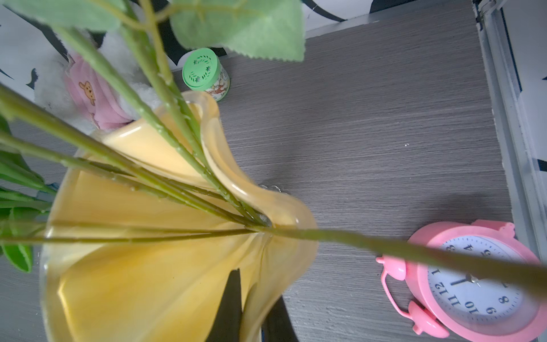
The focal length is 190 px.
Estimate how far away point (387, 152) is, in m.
0.27
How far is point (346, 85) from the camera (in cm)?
29.9
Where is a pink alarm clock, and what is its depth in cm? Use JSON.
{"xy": [485, 309], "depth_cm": 18.8}
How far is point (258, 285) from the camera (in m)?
0.08
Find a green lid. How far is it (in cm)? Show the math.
Position in the image: (202, 68)
Endpoints: (186, 84), (216, 55)
Span in the image = sqrt((216 - 186)**2 + (84 - 55)**2) = 42 px
True span ~ 6.8 cm
Depth = focal length * true span / span in the image = 190 * 6.8 / 42 = 30.8 cm
